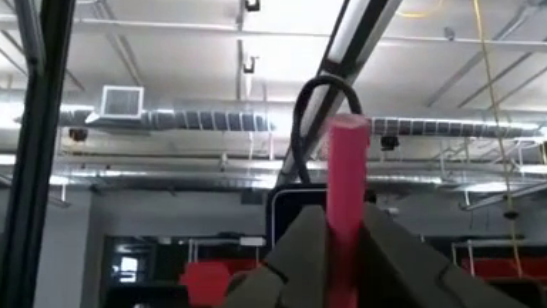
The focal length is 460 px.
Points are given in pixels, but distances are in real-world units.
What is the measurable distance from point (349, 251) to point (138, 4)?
3.227 m

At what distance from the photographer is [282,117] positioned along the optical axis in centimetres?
385.9

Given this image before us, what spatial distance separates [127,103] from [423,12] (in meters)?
2.382

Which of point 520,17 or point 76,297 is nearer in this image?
point 520,17

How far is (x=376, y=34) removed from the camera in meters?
1.869

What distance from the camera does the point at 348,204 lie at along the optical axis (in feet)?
0.300

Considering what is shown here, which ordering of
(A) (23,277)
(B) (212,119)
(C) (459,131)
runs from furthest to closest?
(C) (459,131) → (B) (212,119) → (A) (23,277)

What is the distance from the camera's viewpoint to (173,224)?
5.215m

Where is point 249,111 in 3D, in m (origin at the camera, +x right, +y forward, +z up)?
(-0.192, 3.840, 0.349)

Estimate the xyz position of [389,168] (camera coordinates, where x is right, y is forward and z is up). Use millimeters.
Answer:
(1270, 4997, -164)

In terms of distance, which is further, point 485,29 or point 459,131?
point 459,131

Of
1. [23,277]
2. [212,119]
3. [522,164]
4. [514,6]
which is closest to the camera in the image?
[23,277]

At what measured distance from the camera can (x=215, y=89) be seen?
3998 mm

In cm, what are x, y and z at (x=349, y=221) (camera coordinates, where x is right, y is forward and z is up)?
(1.5, 9.2, -1.4)

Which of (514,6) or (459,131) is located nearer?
(514,6)

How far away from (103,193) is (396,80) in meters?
3.493

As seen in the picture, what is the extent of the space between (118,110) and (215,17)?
1.207m

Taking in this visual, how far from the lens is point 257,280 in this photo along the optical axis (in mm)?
69

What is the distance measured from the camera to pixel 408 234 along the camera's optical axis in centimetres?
8.6

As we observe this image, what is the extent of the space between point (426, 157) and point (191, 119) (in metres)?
2.688

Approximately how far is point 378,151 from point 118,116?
8.831 ft

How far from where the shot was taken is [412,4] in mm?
3038

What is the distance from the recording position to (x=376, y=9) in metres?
1.682
